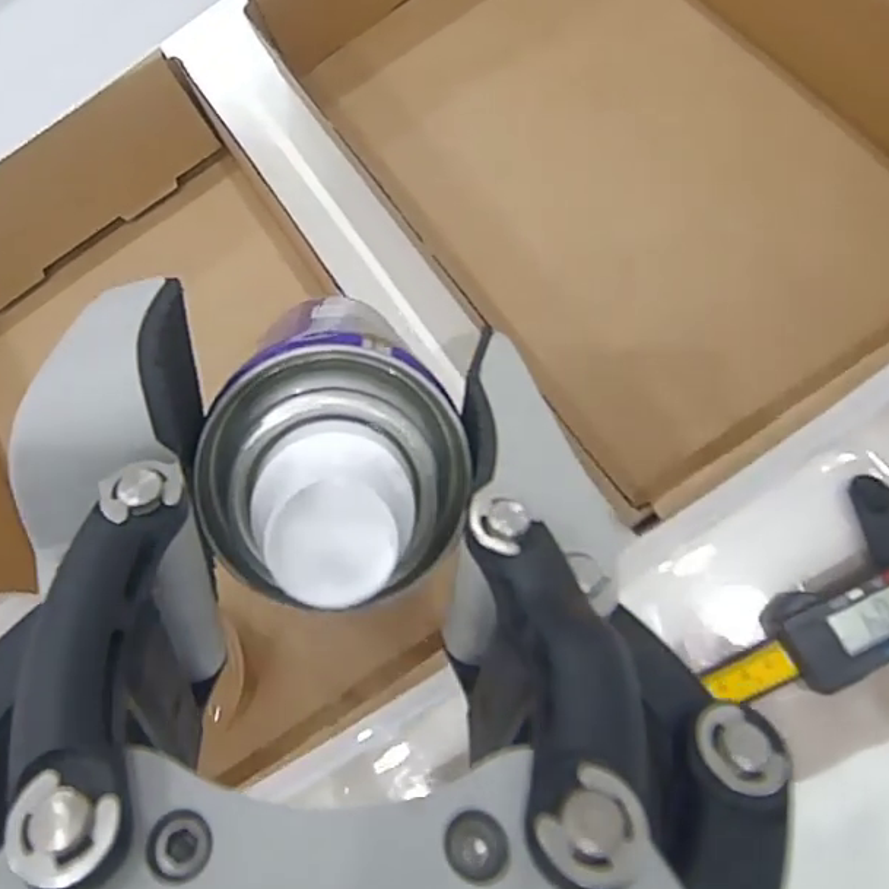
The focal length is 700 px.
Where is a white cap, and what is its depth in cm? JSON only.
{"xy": [333, 494], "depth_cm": 9.9}
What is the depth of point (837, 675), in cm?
24.7
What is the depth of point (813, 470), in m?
0.282
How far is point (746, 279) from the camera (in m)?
0.317
